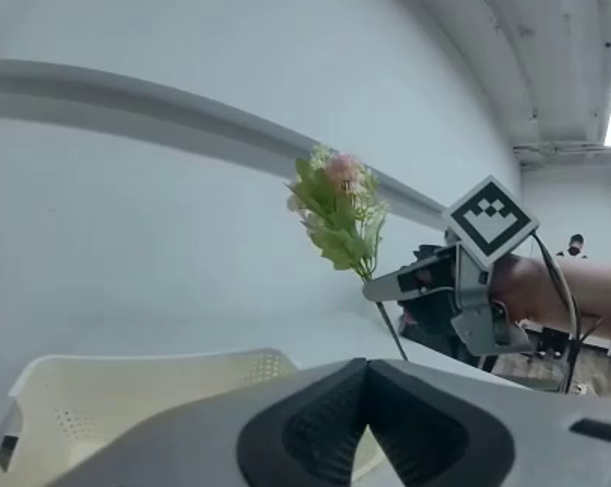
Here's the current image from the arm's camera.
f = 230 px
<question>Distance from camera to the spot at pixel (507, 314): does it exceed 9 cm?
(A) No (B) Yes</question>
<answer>(B)</answer>
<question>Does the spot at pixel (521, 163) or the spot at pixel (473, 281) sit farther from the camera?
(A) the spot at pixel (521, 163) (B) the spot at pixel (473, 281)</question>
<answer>(A)</answer>
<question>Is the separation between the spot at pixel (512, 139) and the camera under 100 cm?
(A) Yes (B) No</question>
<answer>(B)</answer>
